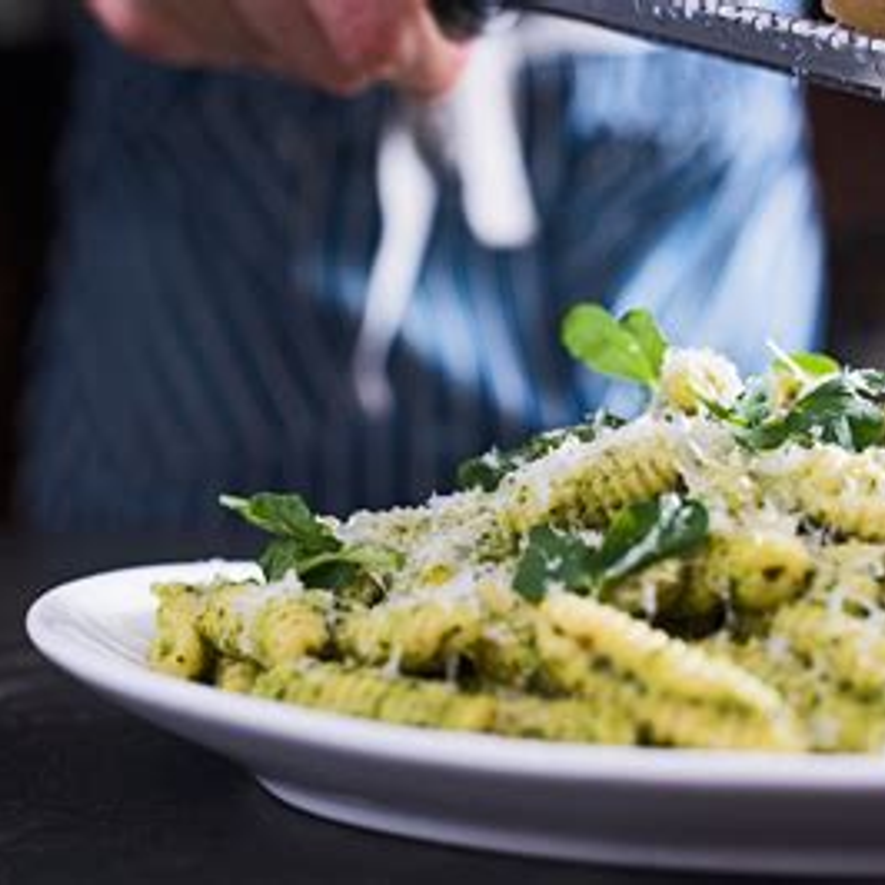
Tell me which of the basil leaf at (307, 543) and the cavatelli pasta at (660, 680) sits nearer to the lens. The cavatelli pasta.
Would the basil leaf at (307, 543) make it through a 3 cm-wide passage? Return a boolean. True
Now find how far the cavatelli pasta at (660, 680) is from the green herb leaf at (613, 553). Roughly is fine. 5 cm.
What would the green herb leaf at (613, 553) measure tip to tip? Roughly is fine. 4 cm.
